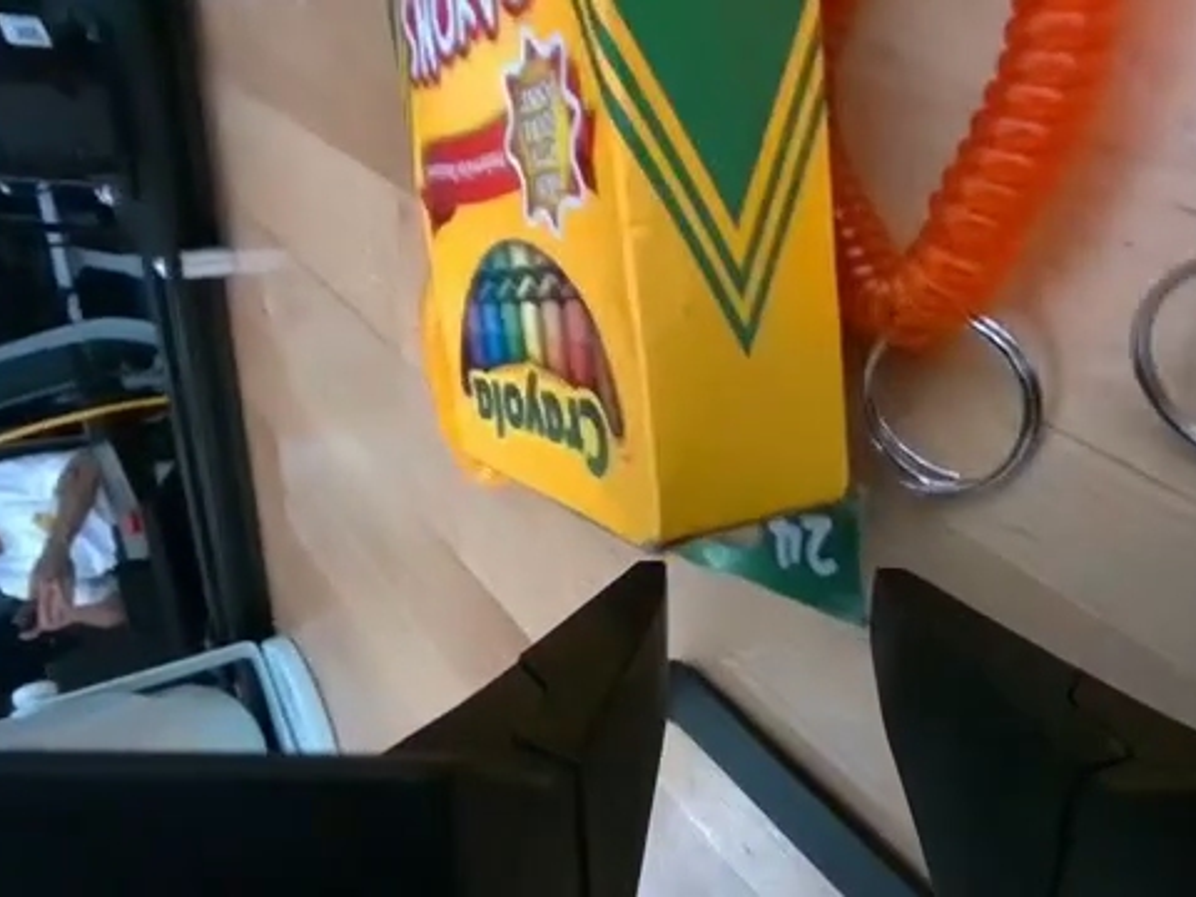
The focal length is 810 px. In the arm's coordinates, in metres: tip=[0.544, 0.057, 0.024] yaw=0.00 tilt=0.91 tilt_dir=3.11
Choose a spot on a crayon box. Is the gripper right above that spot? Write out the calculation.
Crayon box: at (634, 277)
Where the gripper would land: (777, 589)
Gap right in the picture ≈ -0.001 m
Gap up in the picture ≈ 0.044 m
Picture right, in the arm's axes = (cos(yaw), sin(yaw)) = (cos(0.00), sin(0.00)) = (1.000, 0.000)
Picture up, in the arm's axes = (-sin(yaw), cos(yaw)) = (0.000, 1.000)
Move = gap right × picture right + gap up × picture up = -0.001 × (1.000, 0.000) + 0.044 × (0.000, 1.000) = (-0.001, 0.044) m
New position = tip + move = (0.544, 0.057) + (-0.001, 0.044) = (0.543, 0.101) m
Distance to move = √((-0.001)² + 0.044²) = 0.044 m
Lined up (within 0.02 m)? 0.044 ≥ 0.02, so no
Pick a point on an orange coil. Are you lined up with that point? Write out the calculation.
Orange coil: at (980, 175)
Where the gripper would land: (777, 589)
Gap right in the picture ≈ 0.021 m
Gap up in the picture ≈ 0.054 m
Picture right, in the arm's axes = (cos(yaw), sin(yaw)) = (cos(0.00), sin(0.00)) = (1.000, 0.000)
Picture up, in the arm's axes = (-sin(yaw), cos(yaw)) = (0.000, 1.000)
Move = gap right × picture right + gap up × picture up = 0.021 × (1.000, 0.000) + 0.054 × (0.000, 1.000) = (0.021, 0.054) m
New position = tip + move = (0.544, 0.057) + (0.021, 0.054) = (0.565, 0.111) m
Distance to move = √(0.021² + 0.054²) = 0.058 m
Lined up (within 0.02 m)? 0.058 ≥ 0.02, so no
